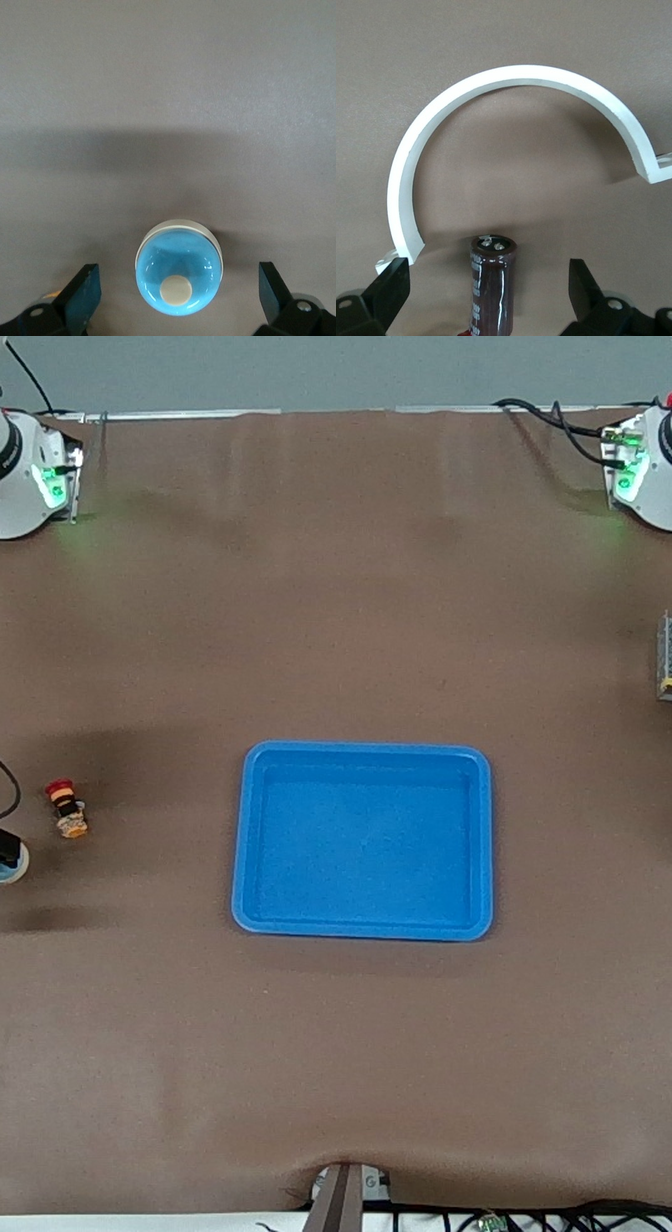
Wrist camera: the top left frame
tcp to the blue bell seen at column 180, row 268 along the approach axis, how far 0.5 cm.
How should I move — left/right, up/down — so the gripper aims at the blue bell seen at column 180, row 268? Right 0.0 cm, down 0.3 cm.
